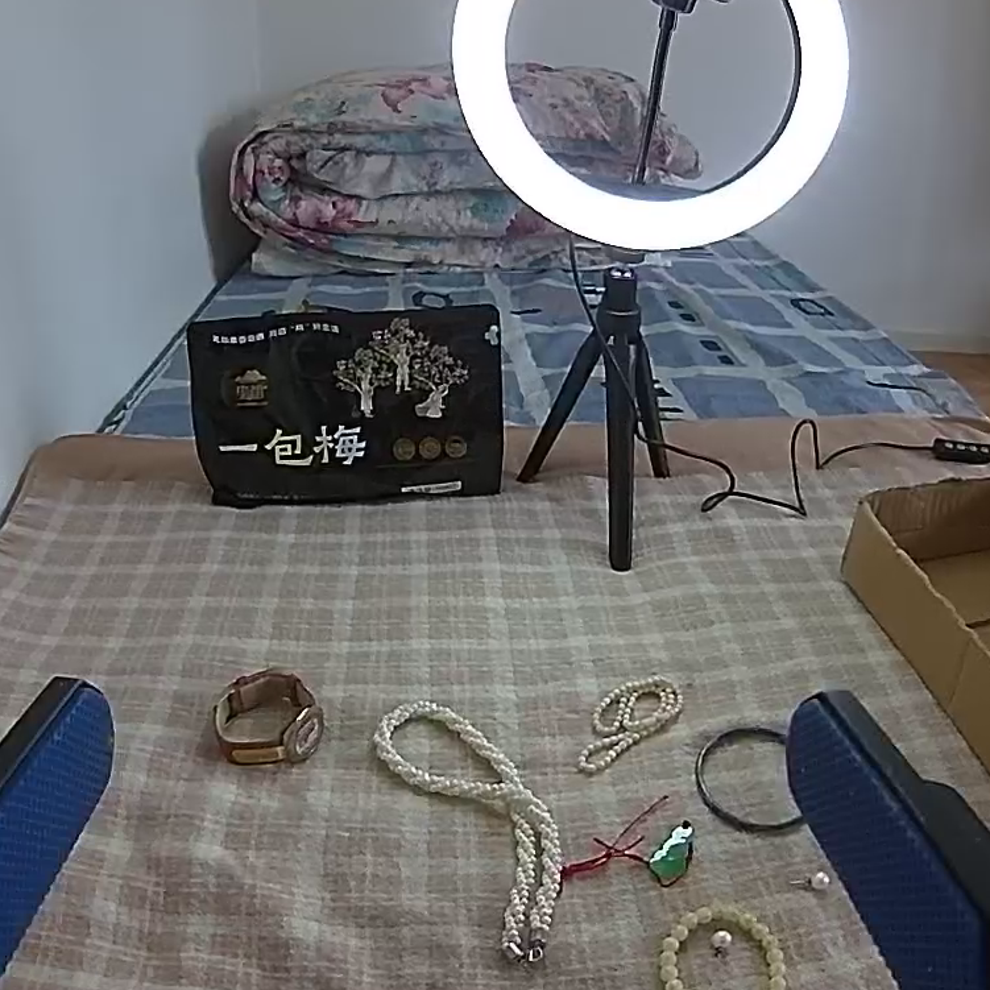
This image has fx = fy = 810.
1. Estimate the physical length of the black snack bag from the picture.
around 23.7 cm
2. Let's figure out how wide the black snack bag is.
around 14.6 cm
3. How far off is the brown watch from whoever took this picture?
around 43.8 cm
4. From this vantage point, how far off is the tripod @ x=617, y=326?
around 55.6 cm
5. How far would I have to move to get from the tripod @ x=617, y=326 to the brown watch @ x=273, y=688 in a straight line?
around 33.3 cm
